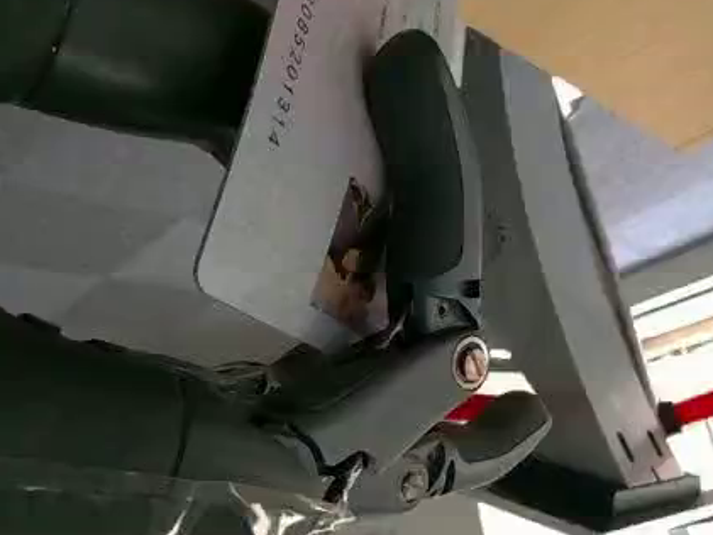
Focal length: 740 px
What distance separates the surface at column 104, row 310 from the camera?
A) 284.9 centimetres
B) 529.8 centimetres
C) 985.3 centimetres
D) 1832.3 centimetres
A) 284.9 centimetres
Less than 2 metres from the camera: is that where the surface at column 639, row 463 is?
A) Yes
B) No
A) Yes
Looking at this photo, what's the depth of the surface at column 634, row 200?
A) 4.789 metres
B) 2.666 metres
B) 2.666 metres
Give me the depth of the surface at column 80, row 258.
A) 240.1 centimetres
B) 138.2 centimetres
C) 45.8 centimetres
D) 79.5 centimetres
A) 240.1 centimetres
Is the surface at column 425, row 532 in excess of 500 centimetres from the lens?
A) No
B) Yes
A) No
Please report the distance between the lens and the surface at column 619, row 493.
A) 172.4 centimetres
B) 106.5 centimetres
B) 106.5 centimetres
